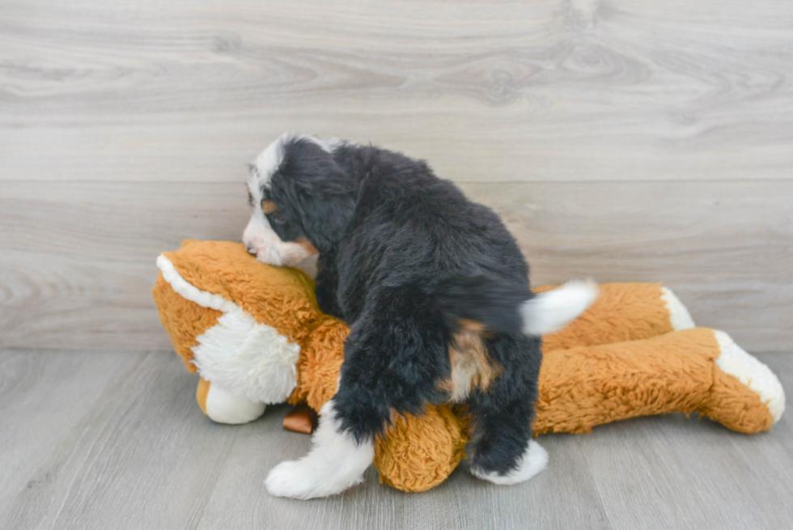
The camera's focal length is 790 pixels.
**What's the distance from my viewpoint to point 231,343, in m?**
Around 0.756 m.

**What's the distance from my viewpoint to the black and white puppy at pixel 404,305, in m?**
Around 0.641 m.

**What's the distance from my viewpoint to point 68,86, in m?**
Around 0.868 m.

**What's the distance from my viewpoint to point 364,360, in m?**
Around 0.644 m.

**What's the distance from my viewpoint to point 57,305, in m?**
Around 0.947 m.

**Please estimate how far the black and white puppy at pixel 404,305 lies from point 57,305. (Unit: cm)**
About 51.3 cm, straight-line.

